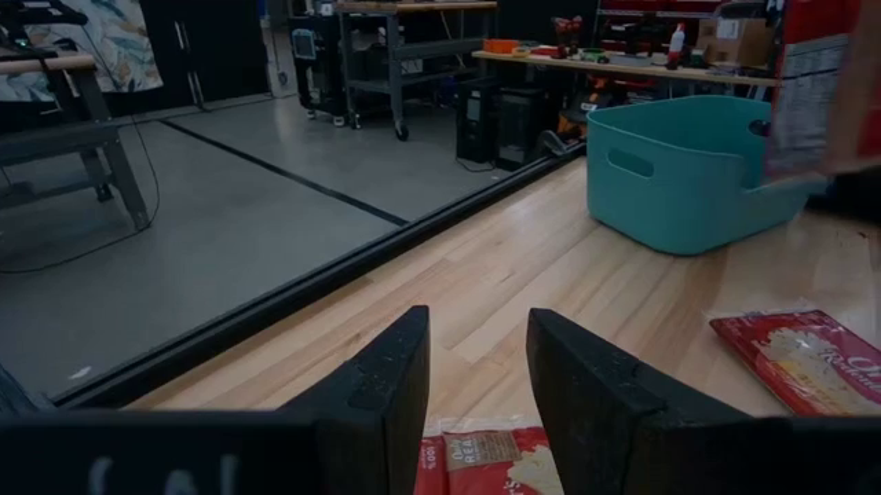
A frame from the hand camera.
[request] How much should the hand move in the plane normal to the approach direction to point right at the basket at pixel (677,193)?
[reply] right: 22 cm and down: 4 cm
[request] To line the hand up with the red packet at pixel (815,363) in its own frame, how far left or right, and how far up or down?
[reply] right: 25 cm and down: 12 cm
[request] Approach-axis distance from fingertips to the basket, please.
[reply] about 33 cm
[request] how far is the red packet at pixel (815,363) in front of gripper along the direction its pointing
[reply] about 17 cm
